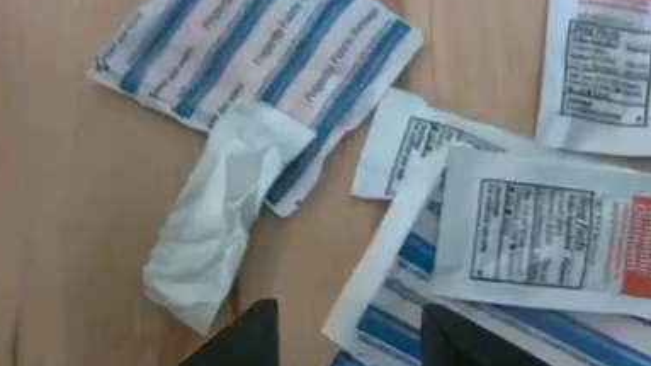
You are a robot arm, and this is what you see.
If a vertical line is drawn on the image halfway between the crumpled white wrapper and the blue-striped packet @ [386, 343], is the blue-striped packet @ [386, 343] to its left or right?
Right.

Someone directly behind the camera, looking where it looks, wants to face the crumpled white wrapper. Should they turn right or left?
Left.

Suppose the gripper picks items starting from the bottom of the frame and working up. Which of the blue-striped packet @ [386, 343] or the crumpled white wrapper does it pick first?
The blue-striped packet.

